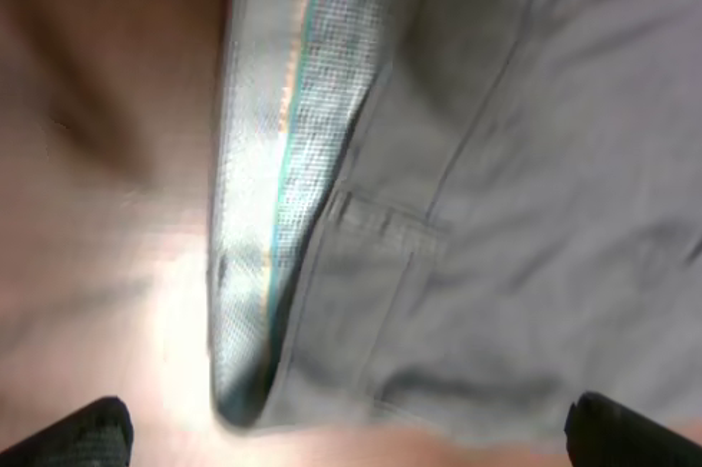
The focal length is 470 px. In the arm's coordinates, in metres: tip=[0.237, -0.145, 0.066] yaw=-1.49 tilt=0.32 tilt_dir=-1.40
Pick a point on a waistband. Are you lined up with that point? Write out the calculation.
Waistband: at (268, 211)
Spot straight below the gripper: (276, 263)
Error right in the picture ≈ -0.001 m
Error up in the picture ≈ 0.020 m
Picture right, in the arm's axes = (cos(yaw), sin(yaw)) = (cos(-1.49), sin(-1.49)) = (0.081, -0.997)
Picture up, in the arm's axes = (-sin(yaw), cos(yaw)) = (0.997, 0.081)
Move = error right · picture right + error up · picture up = -0.001 · (0.081, -0.997) + 0.020 · (0.997, 0.081) = (0.020, 0.003) m
New position = tip + move = (0.237, -0.145) + (0.020, 0.003) = (0.257, -0.142) m
Distance to move = √(0.020² + 0.003²) = 0.02022 m
Lined up (within 0.02 m)? 0.02022 ≥ 0.02, so no
